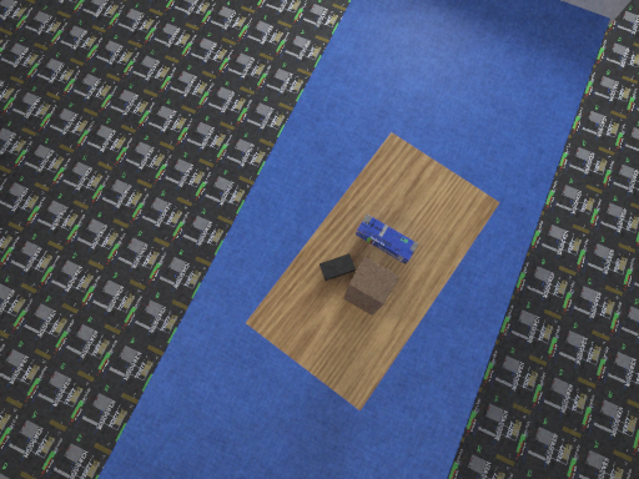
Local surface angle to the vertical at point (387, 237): 89 degrees
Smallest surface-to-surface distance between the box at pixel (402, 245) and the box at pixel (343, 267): 48 mm
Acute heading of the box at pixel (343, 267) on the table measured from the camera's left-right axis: 19 degrees
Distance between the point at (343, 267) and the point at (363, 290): 189 mm
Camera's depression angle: 75 degrees
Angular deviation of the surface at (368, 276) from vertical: 90 degrees
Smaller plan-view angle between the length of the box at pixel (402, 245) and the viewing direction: 59 degrees
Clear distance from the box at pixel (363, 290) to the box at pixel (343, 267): 11 mm
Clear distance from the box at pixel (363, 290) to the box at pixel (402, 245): 78 mm
